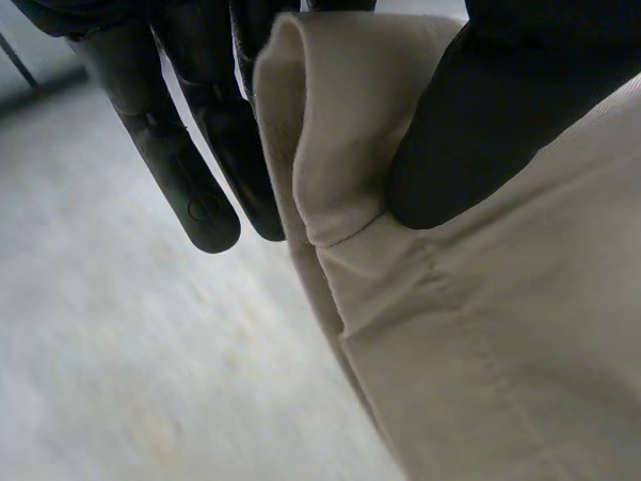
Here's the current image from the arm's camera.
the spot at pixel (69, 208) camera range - 30.0 in
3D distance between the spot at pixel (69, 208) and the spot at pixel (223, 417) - 19.8 in
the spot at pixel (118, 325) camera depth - 23.8 in
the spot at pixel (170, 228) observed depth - 27.7 in
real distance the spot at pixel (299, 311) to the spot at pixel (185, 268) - 7.9 in
